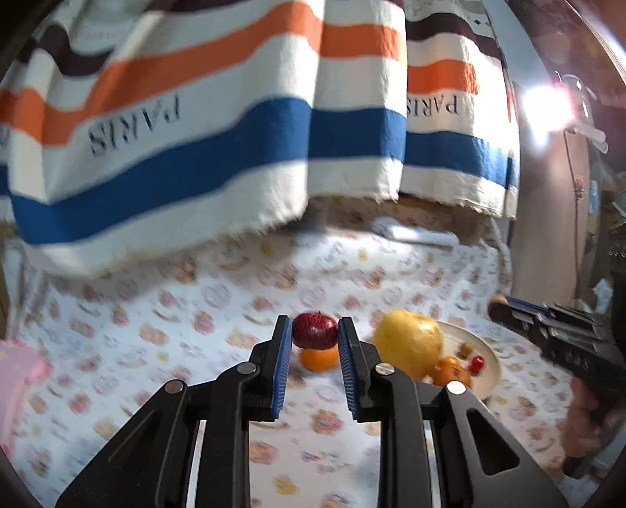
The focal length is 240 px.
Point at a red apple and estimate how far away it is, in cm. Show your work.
Position in the image: (313, 330)
Endpoints: (314, 312), (314, 349)
Size in the image = 349 - 312 = 37 px
Actual size ≈ 2.0 cm
Depth = focal length * actual size / size in the image = 240 * 2.0 / 37 = 13.0 cm
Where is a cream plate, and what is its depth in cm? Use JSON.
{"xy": [488, 378], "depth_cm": 22.4}
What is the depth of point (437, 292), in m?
0.401
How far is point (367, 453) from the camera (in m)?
0.155
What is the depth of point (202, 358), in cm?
26.1
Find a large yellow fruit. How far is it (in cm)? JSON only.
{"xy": [407, 341], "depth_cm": 22.4}
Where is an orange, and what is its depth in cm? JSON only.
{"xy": [318, 360], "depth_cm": 25.1}
